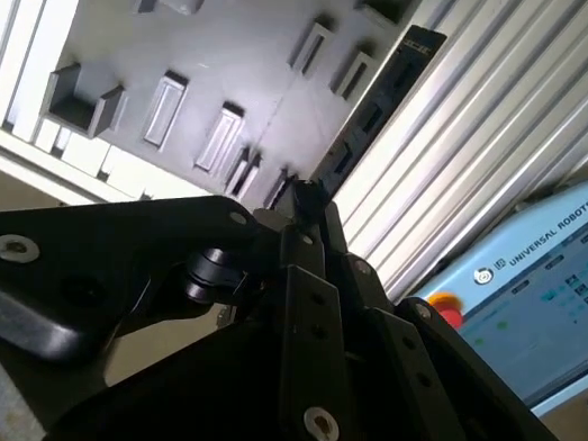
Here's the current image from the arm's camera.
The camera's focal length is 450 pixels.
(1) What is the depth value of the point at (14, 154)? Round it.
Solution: Around 0.37m.
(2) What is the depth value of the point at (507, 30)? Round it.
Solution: Around 0.33m.
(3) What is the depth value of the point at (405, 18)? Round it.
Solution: Around 0.29m.
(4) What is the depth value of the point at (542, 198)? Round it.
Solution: Around 0.39m.
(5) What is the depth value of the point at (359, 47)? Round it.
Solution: Around 0.33m.
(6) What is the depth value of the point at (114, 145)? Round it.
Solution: Around 0.36m.
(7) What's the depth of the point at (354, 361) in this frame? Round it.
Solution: Around 0.09m.
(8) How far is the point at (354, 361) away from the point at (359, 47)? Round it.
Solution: Around 0.29m.
